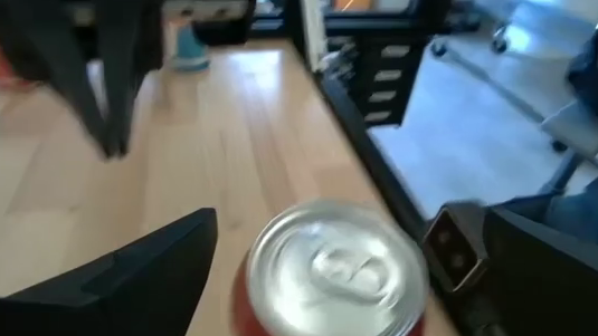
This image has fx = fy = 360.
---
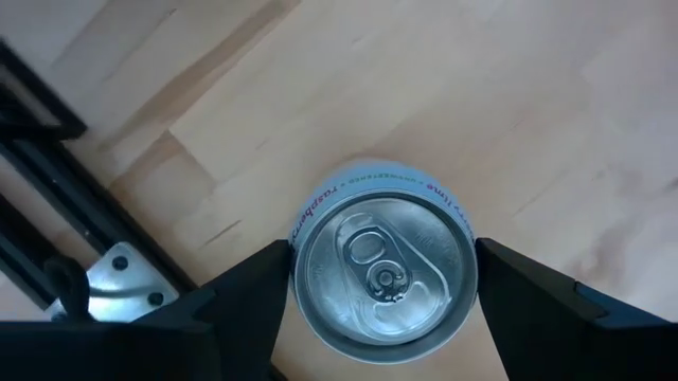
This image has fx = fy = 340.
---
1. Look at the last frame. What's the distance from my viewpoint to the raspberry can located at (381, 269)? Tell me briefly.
I'd say 10.4 centimetres.
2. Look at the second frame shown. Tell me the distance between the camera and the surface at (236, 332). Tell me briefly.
Around 6.7 centimetres.
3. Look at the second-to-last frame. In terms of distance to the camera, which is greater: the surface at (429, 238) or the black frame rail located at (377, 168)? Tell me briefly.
The black frame rail located at (377, 168).
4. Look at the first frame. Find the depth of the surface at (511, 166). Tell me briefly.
168.0 centimetres or so.
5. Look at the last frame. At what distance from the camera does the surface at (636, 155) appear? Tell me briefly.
Estimated at 21.4 centimetres.
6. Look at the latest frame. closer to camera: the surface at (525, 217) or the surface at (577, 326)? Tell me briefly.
The surface at (577, 326) is closest.
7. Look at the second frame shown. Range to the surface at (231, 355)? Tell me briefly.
6.5 centimetres, roughly.
